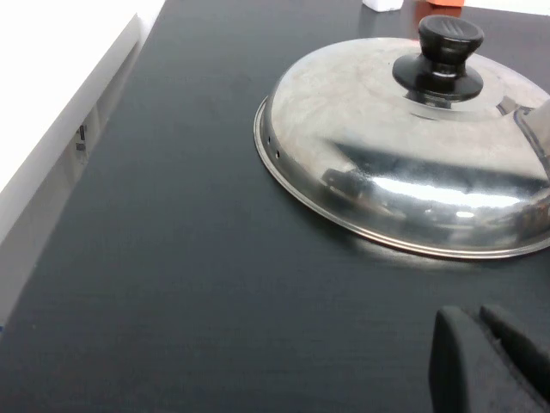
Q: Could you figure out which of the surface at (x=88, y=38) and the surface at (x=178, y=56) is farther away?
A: the surface at (x=88, y=38)
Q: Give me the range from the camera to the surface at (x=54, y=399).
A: 196 millimetres
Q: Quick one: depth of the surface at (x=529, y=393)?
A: 77 millimetres
